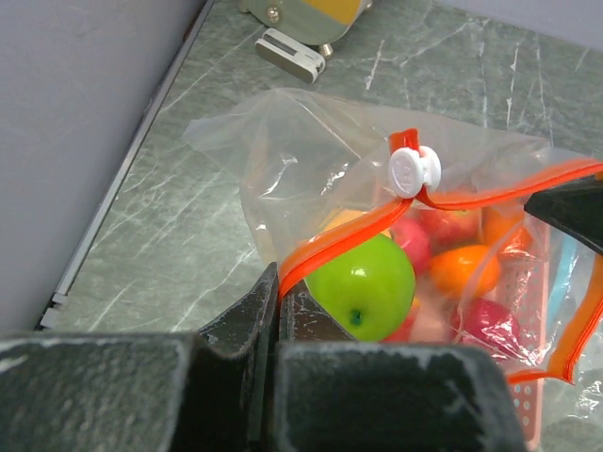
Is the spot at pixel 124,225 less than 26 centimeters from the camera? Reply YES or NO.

NO.

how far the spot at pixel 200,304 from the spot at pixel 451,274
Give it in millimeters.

298 millimeters.

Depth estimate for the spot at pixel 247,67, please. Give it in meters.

0.558 meters.

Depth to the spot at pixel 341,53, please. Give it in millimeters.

582 millimeters.

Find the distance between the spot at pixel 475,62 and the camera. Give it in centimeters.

60.0 centimeters.

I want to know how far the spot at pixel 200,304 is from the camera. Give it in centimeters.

44.8 centimeters.

